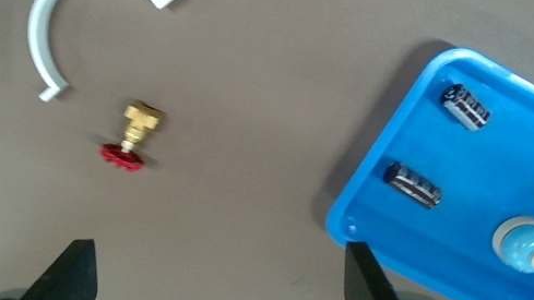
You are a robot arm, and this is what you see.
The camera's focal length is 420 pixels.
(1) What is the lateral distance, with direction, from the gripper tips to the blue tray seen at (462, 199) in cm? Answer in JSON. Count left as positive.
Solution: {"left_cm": -26.9}
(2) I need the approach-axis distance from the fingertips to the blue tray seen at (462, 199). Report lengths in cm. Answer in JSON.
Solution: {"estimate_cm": 33.7}
